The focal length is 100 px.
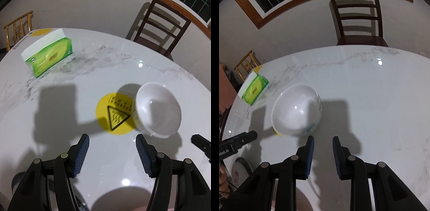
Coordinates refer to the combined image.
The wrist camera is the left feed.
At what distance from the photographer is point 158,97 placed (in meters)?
0.212

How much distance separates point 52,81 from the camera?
0.227m

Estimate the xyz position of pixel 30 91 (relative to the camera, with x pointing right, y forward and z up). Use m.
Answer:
(-0.201, 0.208, 0.039)

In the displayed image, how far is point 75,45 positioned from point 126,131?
0.314 meters

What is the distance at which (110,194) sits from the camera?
5.76 inches

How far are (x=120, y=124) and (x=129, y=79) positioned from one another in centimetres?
12.8

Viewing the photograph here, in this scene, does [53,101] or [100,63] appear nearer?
[53,101]

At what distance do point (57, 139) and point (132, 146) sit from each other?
156mm

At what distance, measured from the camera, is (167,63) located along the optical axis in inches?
13.05

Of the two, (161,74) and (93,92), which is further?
(161,74)

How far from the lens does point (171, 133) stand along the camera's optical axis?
152 mm

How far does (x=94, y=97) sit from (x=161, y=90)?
15.2cm

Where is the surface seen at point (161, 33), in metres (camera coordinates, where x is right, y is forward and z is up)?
(0.498, 0.640, 0.679)

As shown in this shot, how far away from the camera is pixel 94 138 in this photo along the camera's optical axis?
0.190m

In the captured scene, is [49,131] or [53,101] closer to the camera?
[49,131]

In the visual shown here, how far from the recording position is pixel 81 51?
0.281m

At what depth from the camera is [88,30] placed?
13.55 inches
